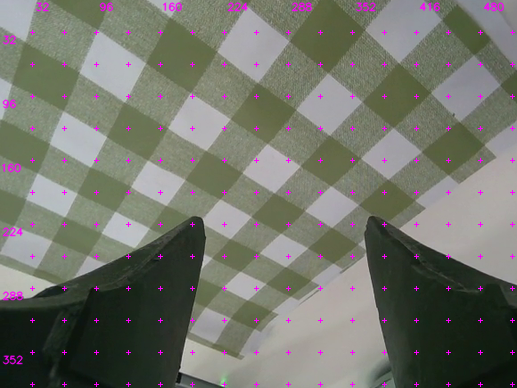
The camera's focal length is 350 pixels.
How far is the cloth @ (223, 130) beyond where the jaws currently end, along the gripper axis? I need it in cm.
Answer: 6
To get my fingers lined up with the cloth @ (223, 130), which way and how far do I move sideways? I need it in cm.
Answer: left 3
